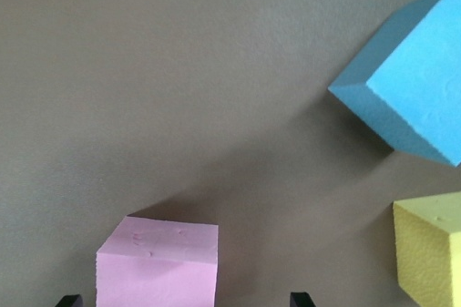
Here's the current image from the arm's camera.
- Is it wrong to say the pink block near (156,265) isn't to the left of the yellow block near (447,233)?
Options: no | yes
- yes
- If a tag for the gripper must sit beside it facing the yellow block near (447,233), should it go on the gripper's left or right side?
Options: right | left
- right
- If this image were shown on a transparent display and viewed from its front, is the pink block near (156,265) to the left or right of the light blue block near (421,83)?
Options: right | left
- left
